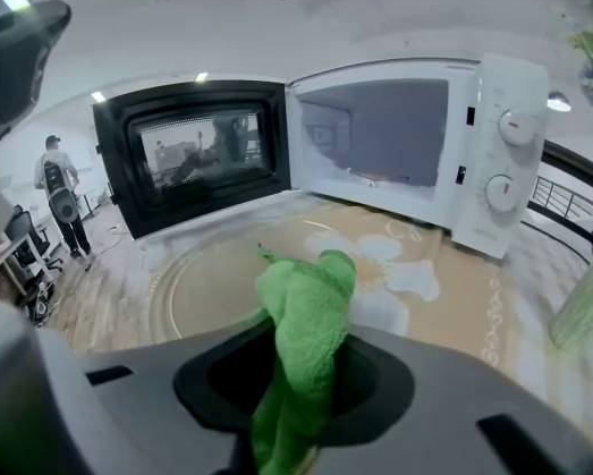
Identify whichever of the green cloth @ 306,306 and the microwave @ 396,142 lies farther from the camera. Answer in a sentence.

Ranking the green cloth @ 306,306 and the microwave @ 396,142 by depth, the farther comes out as the microwave.

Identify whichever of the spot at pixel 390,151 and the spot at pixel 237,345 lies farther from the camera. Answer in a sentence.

Ranking the spot at pixel 390,151 and the spot at pixel 237,345 by depth, the farther comes out as the spot at pixel 390,151.

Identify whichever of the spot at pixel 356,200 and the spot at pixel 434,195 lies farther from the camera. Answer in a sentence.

Ranking the spot at pixel 356,200 and the spot at pixel 434,195 by depth, the farther comes out as the spot at pixel 356,200.

